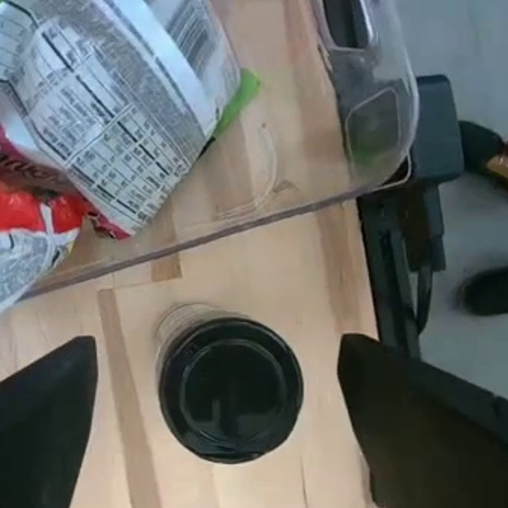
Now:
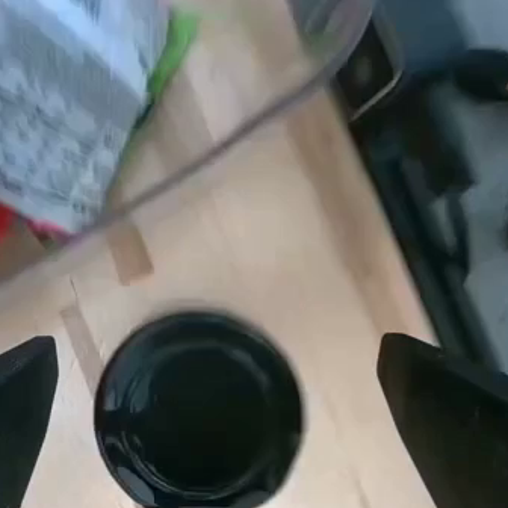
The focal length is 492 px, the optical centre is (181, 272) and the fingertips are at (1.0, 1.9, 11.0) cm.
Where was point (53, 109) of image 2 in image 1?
[154, 144]
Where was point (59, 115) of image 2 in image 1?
[156, 148]
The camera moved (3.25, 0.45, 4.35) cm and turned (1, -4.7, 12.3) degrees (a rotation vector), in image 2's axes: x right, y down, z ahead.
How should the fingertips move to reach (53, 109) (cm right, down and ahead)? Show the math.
Match in image 1: (154, 144)
Lens distortion: small
Without the rotation = (154, 144) rotated by (-1, 4.7, -12.3) degrees = (169, 158)
Shift in x = 169 - 53 = 116 px
Pixels from centre = 169 - 181 = -12 px
Depth = (focal length × move right - pixels from centre × move ahead) / shift = (492 × 3.25 - (-12) × 4.35) / 116 = (1599 - (-52.2)) / 116 = 1651.2 / 116 = 14.2 cm
Right of the camera = (x - centre x) × depth / focal length = (53 - 181) × 14.2 / 492 = -3.7 cm
Down from the camera = (y - centre y) × depth / focal length = (109 - 272) × 14.2 / 492 = -4.7 cm
Offset = (right, down, depth) - fingertips = (-3.7, -4.7, 14.2) - (1.0, 1.9, 11.0) = (-4.7, -6.6, 3.2) cm
Between the fingers? no
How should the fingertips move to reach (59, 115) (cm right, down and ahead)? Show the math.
Match in image 1: (156, 148)
Lens distortion: small
Without the rotation = (156, 148) rotated by (-1, 4.7, -12.3) degrees = (171, 161)
Shift in x = 171 - 59 = 112 px
Pixels from centre = 171 - 181 = -10 px
Depth = (focal length × move right - pixels from centre × move ahead) / shift = (492 × 3.25 - (-10) × 4.35) / 112 = (1599 - (-43.5)) / 112 = 1642.5 / 112 = 14.7 cm
Right of the camera = (x - centre x) × depth / focal length = (59 - 181) × 14.7 / 492 = -3.6 cm
Down from the camera = (y - centre y) × depth / focal length = (115 - 272) × 14.7 / 492 = -4.7 cm
Offset = (right, down, depth) - fingertips = (-3.6, -4.7, 14.7) - (1.0, 1.9, 11.0) = (-4.6, -6.6, 3.7) cm
Between the fingers? no
